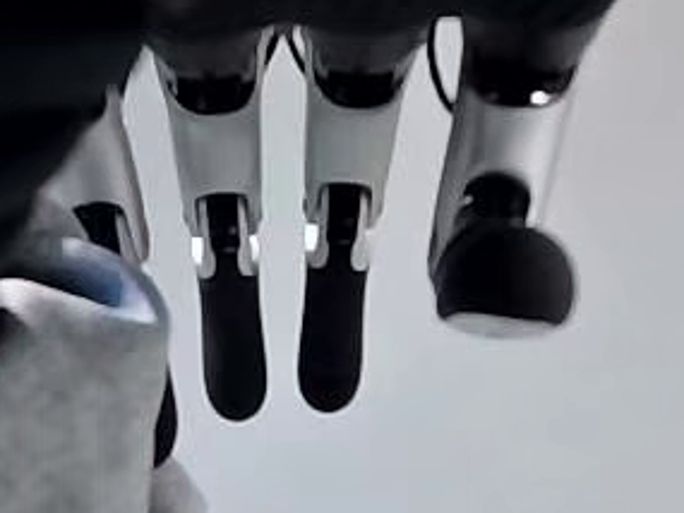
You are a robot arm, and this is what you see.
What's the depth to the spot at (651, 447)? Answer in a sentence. The estimated depth of the spot at (651, 447) from the camera is 499 millimetres.
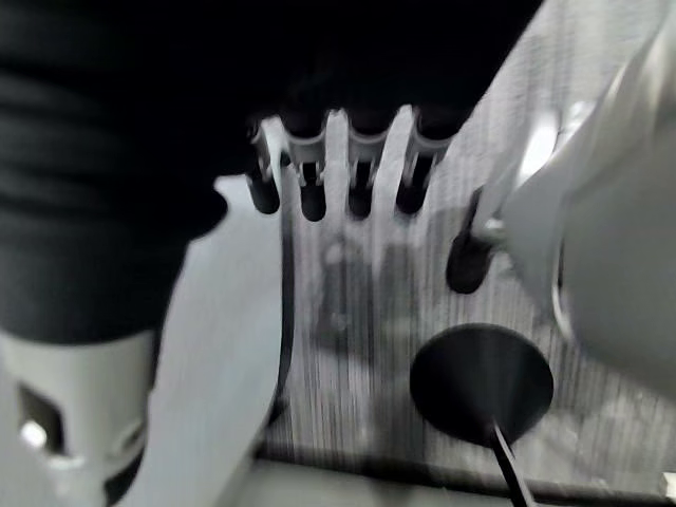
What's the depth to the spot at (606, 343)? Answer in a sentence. The estimated depth of the spot at (606, 343) from the camera is 154 millimetres.
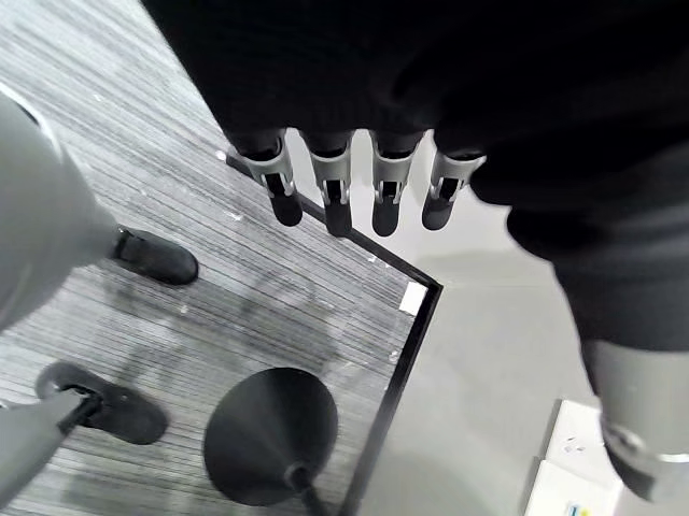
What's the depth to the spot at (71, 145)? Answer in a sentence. The estimated depth of the spot at (71, 145) from the camera is 497 millimetres.
